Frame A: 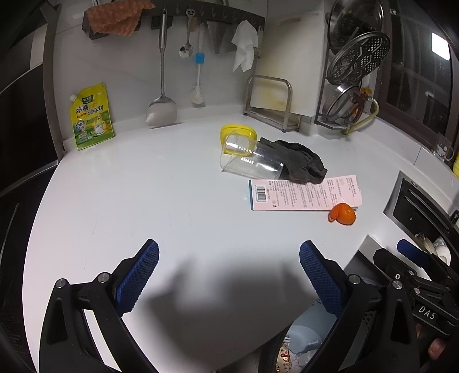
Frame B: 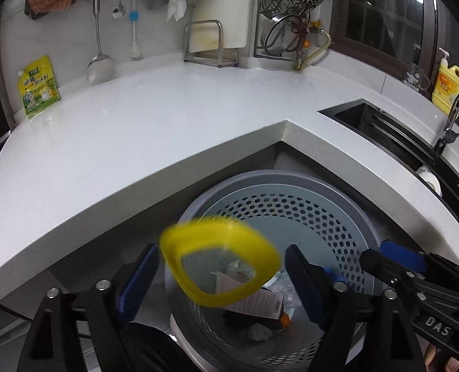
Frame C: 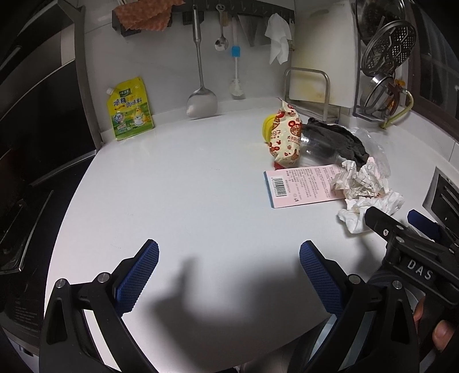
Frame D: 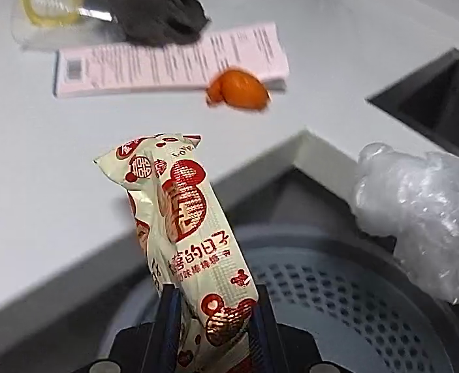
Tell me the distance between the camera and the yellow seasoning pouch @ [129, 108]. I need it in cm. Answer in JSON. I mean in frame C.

{"estimate_cm": 41.6}

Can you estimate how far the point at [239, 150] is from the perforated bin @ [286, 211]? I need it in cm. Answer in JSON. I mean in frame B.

{"estimate_cm": 14.4}

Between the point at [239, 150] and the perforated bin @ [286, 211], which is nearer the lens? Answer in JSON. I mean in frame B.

{"estimate": "point at [239, 150]"}

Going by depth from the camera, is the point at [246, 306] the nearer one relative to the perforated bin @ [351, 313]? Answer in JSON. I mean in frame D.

{"estimate": true}

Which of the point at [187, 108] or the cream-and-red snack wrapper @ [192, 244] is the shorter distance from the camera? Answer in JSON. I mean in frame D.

{"estimate": "cream-and-red snack wrapper @ [192, 244]"}

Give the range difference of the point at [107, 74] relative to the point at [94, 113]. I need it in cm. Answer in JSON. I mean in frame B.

{"estimate_cm": 18.0}

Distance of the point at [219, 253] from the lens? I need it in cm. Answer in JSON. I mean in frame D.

{"estimate_cm": 11.7}

